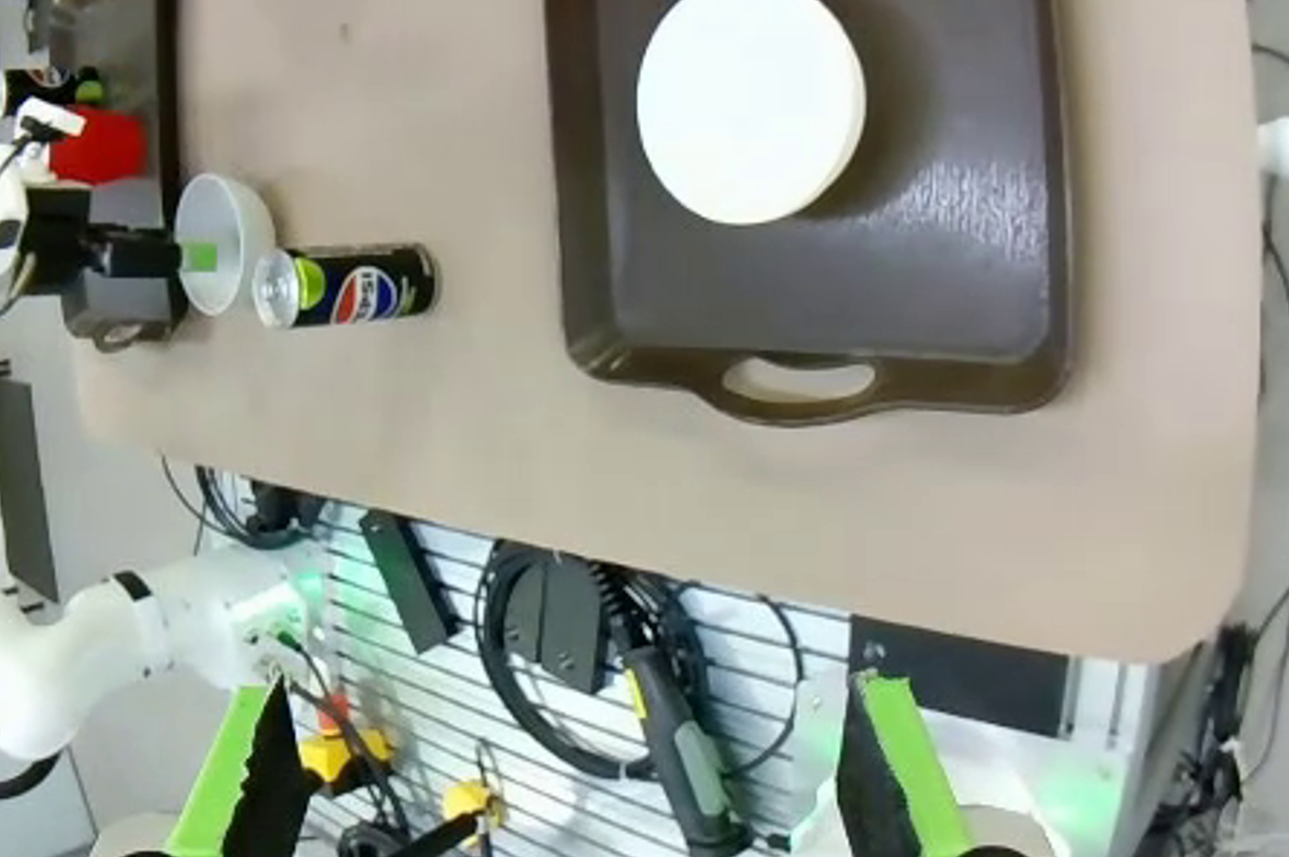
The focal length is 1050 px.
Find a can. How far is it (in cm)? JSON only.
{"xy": [389, 279], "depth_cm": 66.4}
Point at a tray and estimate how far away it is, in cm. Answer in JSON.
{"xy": [925, 276], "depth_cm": 46.8}
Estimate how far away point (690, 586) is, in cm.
78.4
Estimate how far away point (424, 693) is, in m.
1.035
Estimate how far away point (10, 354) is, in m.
4.061
